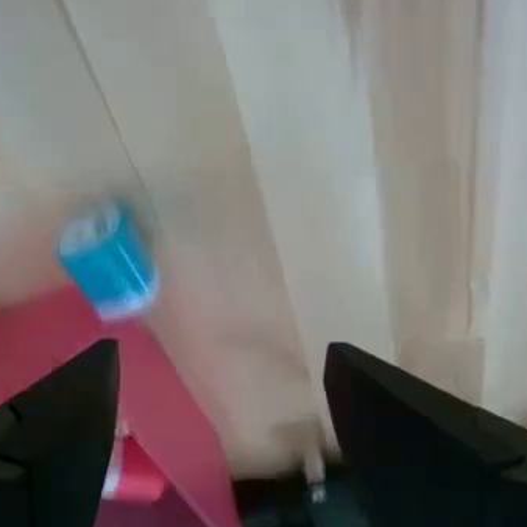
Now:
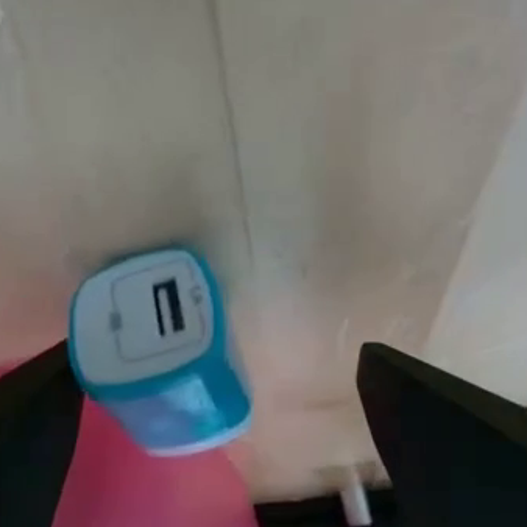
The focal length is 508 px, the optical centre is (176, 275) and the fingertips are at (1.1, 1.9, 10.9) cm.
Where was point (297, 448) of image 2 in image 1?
[255, 401]
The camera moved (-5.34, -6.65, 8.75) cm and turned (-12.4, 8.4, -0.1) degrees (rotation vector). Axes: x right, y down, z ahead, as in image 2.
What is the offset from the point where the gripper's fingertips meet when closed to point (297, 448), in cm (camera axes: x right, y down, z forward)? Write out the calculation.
Match in image 1: (255, 401)
Lens distortion: small
Corrected for the turn = (255, 401) rotated by (12.4, -8.4, 0.1) degrees = (178, 288)
Parallax in y = 288 - 448 = -160 px
Pixels from centre = 288 - 275 = 13 px
Depth = (focal length * move down - pixels from centre * move ahead) / parallax = (508 * (-6.65) - 13 * 8.75) / (-160) = (-3378.2 - 113.75) / (-160) = -3491.95 / (-160) = 21.8 cm
Right of the camera = (x - centre x) * depth / focal length = (297 - 176) * 21.8 / 508 = 5.2 cm
Down from the camera = (y - centre y) * depth / focal length = (448 - 275) * 21.8 / 508 = 7.4 cm
Offset = (right, down, depth) - fingertips = (5.2, 7.4, 21.8) - (1.1, 1.9, 10.9) = (4.1, 5.5, 10.9) cm
Would closing now pinch that exact spot? no
